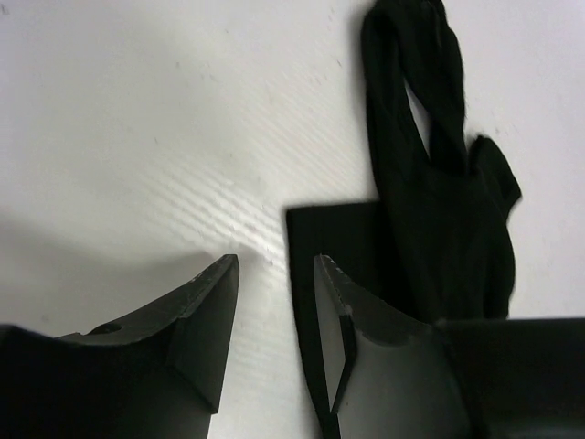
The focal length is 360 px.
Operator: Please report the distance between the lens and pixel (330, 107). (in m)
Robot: I'd say 0.191 meters.
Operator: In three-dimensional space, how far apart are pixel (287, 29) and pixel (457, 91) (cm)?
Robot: About 11.1 centimeters apart.
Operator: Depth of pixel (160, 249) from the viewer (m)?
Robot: 0.150 meters, roughly.
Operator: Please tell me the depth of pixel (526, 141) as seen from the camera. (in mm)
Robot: Close to 289 millimeters.
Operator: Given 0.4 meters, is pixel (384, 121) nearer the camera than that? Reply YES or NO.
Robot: YES
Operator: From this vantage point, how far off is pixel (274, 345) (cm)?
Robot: 17.8 centimeters.
